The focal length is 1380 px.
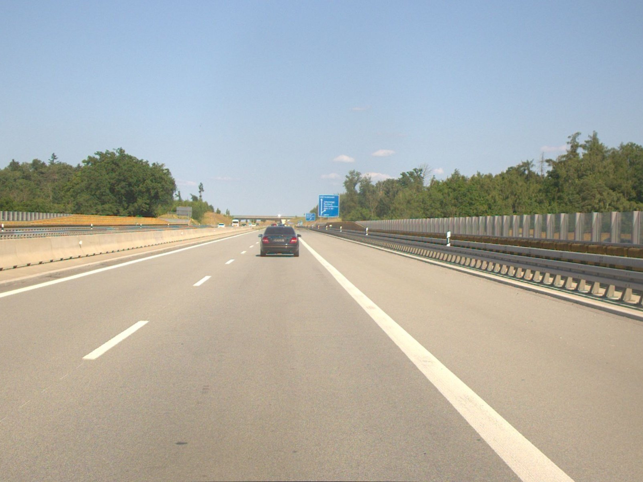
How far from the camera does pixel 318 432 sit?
33.4 feet

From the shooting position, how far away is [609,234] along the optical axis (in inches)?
1348

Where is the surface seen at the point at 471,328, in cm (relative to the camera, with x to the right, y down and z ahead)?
(215, 125, 1983)

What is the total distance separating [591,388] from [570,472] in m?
4.27

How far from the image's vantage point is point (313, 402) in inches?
465

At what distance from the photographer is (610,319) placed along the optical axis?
21.6 metres

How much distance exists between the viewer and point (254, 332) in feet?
62.7

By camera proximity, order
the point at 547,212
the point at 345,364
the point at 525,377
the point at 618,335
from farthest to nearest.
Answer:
the point at 547,212 > the point at 618,335 > the point at 345,364 > the point at 525,377

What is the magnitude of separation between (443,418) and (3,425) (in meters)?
3.42

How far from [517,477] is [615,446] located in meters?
1.43

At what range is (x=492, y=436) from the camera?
998 cm

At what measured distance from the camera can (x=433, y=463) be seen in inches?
350

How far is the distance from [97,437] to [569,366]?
6.44 meters

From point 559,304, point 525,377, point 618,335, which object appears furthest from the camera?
point 559,304

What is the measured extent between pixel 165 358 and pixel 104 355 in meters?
0.81

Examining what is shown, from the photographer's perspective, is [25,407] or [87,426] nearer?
[87,426]

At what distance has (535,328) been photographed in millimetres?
19704

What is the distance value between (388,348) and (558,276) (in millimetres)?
17707

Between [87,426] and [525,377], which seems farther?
[525,377]

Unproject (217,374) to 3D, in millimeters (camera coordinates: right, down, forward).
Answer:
(-1051, 1335, 13869)

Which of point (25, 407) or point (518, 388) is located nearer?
point (25, 407)

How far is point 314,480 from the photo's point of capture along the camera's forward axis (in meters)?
8.23

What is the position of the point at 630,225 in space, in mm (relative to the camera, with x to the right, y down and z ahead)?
(7209, -370, 32214)
